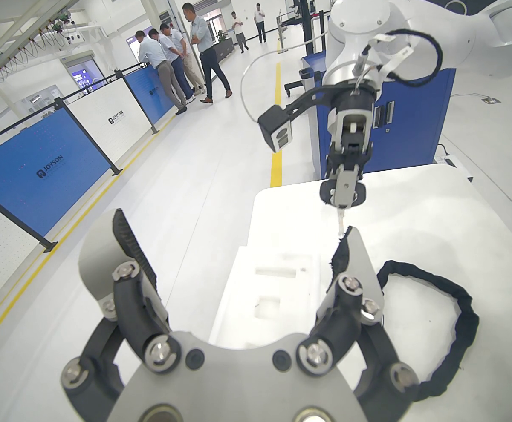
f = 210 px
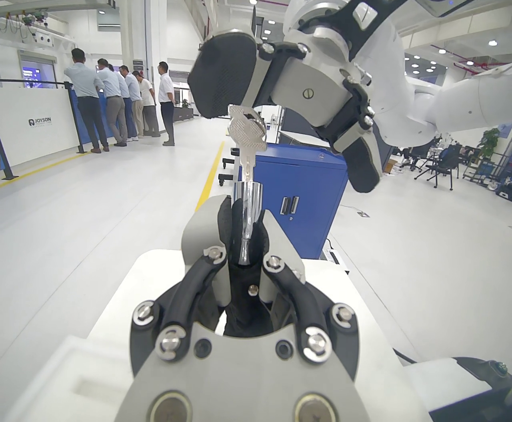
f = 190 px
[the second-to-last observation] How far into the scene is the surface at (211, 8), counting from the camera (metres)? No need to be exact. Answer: Around 5.5 m
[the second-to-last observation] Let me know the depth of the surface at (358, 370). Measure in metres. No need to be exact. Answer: Around 0.3 m
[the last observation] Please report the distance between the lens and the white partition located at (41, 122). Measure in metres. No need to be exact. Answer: Around 2.5 m
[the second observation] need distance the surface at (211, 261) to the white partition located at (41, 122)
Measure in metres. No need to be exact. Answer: Around 4.1 m
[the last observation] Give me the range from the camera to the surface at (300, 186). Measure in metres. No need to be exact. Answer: Around 1.1 m
